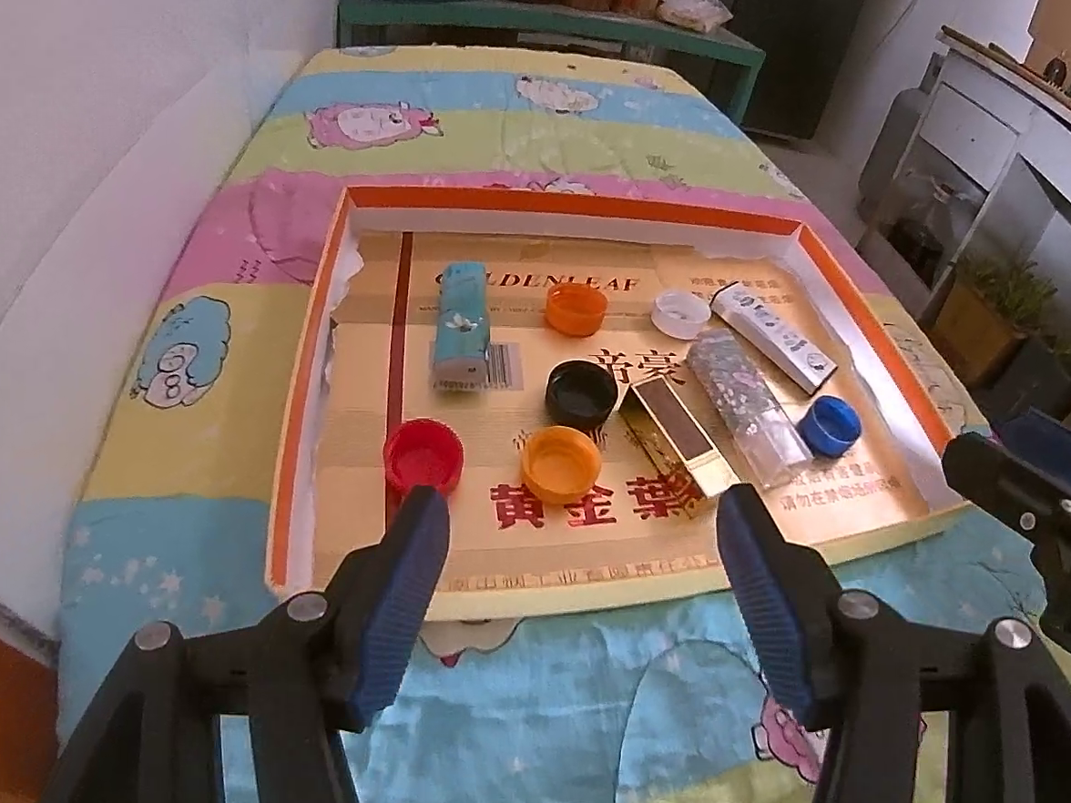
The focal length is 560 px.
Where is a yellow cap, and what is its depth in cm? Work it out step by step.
Pixel: (559, 460)
Edge pixels: (531, 435), (588, 492)
Apparent size = sqrt((588 - 531)**2 + (492 - 435)**2) = 81 px
Physical size ~ 3.1 cm
Depth = focal length * physical size / apparent size = 560 * 3.1 / 81 = 21.4 cm
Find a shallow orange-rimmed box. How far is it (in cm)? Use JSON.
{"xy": [671, 550], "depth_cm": 20.7}
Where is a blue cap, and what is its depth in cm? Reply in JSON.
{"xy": [828, 427], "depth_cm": 26.3}
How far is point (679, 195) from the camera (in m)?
0.424
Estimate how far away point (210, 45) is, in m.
0.287
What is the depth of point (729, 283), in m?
0.345
